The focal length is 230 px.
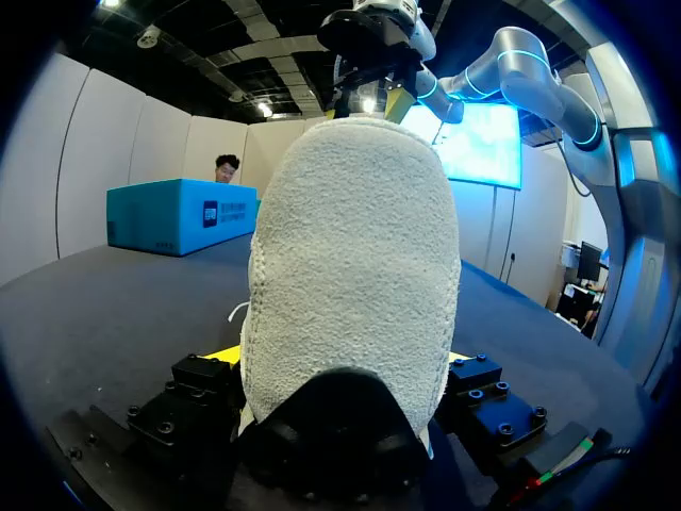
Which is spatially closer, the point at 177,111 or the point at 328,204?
the point at 328,204

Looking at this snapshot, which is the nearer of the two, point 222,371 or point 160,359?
point 222,371

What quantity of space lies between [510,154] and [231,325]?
1.747 meters

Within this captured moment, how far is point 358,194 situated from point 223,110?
5.137 m

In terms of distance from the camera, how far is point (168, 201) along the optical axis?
0.310 m

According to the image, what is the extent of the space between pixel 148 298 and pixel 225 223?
34.3 cm

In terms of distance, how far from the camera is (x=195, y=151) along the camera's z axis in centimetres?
193.8

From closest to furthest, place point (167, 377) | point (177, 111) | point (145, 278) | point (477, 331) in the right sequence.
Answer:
1. point (167, 377)
2. point (477, 331)
3. point (145, 278)
4. point (177, 111)

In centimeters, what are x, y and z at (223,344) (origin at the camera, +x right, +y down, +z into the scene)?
(-8.6, 6.3, 14.6)

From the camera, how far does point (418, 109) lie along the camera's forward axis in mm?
1477

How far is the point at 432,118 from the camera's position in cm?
142.2

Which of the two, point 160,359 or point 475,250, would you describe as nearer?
point 160,359

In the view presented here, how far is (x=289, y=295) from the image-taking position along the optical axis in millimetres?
51

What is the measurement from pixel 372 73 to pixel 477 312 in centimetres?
33.5

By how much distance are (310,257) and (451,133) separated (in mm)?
1841

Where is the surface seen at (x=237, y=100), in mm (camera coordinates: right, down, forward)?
(-2098, -3337, 3468)

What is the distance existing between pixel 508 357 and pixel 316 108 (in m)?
5.317

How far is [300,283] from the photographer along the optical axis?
51 millimetres

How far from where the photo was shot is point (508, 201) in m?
1.798

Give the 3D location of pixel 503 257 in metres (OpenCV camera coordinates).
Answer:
(1.745, -0.037, 1.910)

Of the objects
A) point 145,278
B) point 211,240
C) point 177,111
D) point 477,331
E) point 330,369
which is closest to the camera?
point 330,369

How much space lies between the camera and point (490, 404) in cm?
4.9

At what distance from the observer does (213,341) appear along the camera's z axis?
14.6 centimetres
